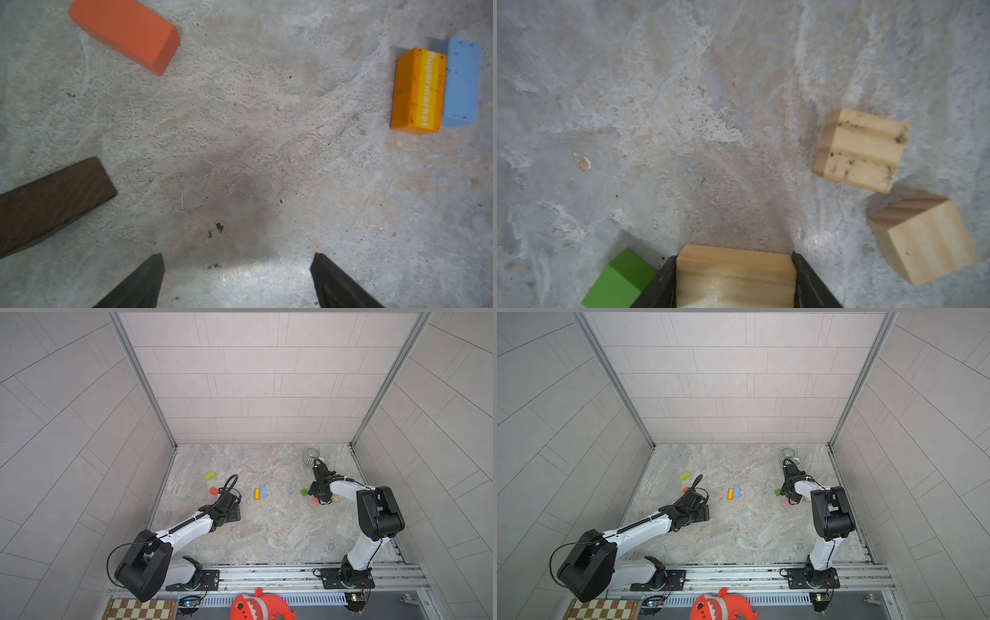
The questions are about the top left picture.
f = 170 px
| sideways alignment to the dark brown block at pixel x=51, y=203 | Left by 11cm |
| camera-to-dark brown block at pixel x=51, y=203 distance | 10cm |
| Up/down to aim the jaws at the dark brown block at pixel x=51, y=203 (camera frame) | Up |
